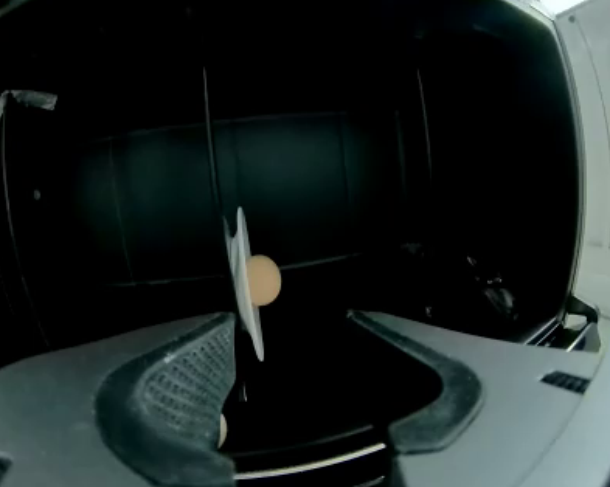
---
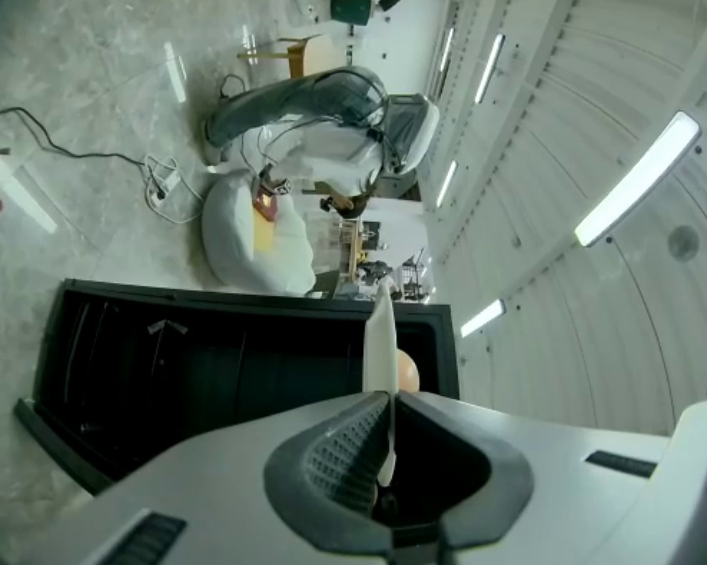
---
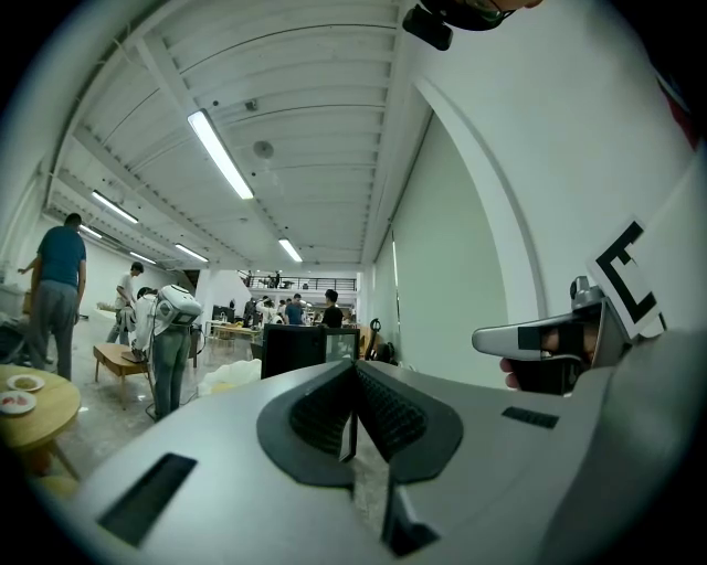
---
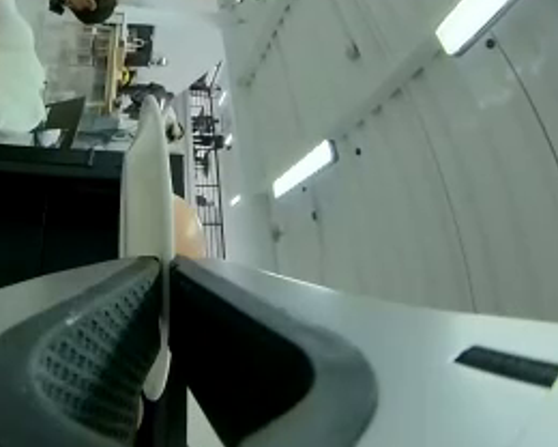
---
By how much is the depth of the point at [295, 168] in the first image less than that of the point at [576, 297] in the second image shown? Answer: 110.8 cm
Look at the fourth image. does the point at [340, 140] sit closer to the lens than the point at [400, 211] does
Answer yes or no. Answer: No
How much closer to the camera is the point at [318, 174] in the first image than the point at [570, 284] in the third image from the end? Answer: 118.0 cm
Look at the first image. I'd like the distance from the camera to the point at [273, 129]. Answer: 34.0 cm
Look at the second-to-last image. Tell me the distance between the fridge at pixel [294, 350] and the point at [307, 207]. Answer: 251.2 cm
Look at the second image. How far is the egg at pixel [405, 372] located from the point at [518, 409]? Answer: 328.4 cm
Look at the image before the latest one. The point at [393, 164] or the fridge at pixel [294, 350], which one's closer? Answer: The fridge at pixel [294, 350]
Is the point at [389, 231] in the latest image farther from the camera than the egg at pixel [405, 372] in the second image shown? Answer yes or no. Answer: Yes
